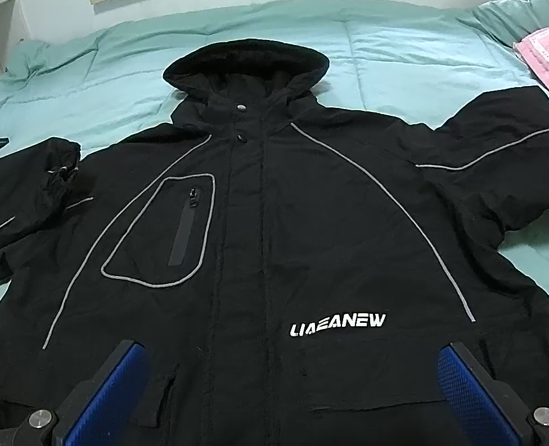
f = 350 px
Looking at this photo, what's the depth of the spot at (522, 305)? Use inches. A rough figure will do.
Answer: 9 inches.
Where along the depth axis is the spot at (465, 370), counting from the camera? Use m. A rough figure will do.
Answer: 0.08 meters.
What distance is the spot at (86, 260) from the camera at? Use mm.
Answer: 324 millimeters.
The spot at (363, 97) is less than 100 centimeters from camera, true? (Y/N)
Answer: Y.
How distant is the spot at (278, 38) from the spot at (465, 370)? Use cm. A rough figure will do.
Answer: 86 centimeters.
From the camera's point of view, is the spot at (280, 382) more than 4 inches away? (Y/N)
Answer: Y.
